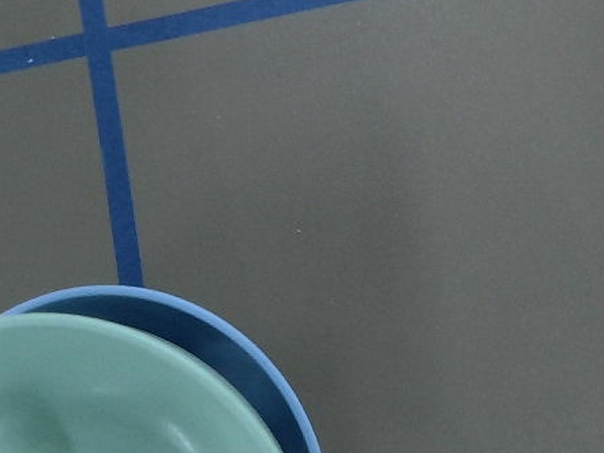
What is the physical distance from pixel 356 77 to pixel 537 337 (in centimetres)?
11.9

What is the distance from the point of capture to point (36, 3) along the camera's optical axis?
255 mm

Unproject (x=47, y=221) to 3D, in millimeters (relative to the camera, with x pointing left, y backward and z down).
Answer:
(102, -245, -2)

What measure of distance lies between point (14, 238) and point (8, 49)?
0.078 meters

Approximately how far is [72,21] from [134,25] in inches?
1.01

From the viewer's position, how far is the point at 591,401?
23.3cm

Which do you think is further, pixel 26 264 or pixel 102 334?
pixel 26 264

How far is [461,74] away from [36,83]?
6.64 inches

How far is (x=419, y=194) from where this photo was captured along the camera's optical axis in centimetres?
24.2

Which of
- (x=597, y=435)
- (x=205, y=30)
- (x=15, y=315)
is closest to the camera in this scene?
(x=15, y=315)

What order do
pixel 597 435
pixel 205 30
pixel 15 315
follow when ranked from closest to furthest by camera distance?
pixel 15 315
pixel 597 435
pixel 205 30

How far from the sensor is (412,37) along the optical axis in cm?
24.9

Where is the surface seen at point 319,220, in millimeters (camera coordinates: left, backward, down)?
(-7, -242, -2)

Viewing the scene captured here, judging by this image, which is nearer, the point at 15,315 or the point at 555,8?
the point at 15,315

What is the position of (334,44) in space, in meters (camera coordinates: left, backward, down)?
(-0.013, -0.249, -0.071)

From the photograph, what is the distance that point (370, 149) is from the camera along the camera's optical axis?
0.803 feet

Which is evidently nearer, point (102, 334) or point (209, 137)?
point (102, 334)

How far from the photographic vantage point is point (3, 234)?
0.805 ft

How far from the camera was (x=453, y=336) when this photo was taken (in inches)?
9.30

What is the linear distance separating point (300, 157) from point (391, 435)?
0.362 feet

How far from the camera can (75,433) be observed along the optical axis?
191 millimetres

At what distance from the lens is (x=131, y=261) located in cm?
24.3

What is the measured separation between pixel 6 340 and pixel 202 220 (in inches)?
3.65
